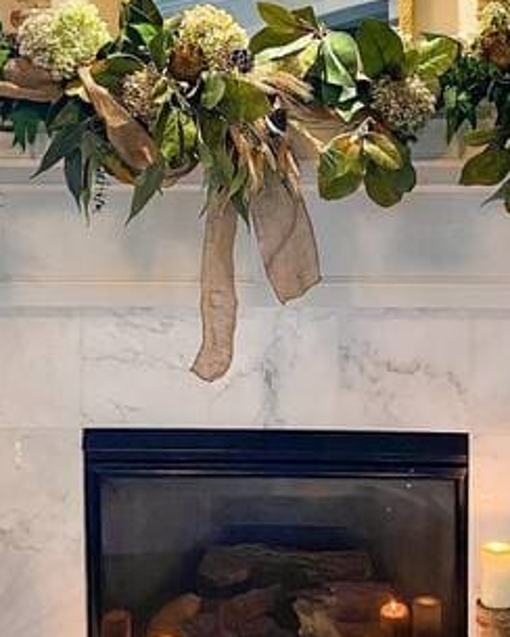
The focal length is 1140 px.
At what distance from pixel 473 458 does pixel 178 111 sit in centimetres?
100

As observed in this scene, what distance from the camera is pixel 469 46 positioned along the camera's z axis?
2.07m

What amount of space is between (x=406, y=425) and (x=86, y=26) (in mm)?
1064

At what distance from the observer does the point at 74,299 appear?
241 cm

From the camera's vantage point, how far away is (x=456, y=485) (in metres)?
2.48

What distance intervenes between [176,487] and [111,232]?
1.97 feet

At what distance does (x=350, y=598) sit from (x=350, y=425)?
409 millimetres

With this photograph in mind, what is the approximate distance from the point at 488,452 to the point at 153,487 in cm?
73

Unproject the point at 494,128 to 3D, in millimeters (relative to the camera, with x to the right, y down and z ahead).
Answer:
(441, -350, 2074)

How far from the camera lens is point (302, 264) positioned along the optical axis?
211 centimetres

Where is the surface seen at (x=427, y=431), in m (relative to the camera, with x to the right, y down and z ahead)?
(0.37, 0.24, 2.46)

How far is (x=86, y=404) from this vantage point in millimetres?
2513

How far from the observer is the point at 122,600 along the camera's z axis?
2.63 metres

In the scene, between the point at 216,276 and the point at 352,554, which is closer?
the point at 216,276

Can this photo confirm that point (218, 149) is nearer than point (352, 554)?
Yes

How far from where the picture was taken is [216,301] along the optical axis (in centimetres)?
213

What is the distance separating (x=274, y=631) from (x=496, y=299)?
907 millimetres

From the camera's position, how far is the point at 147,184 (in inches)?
79.9

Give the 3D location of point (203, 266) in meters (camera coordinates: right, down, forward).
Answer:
(-0.09, -0.10, 2.14)

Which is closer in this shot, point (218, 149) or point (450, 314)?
point (218, 149)

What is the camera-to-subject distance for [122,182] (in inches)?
83.4
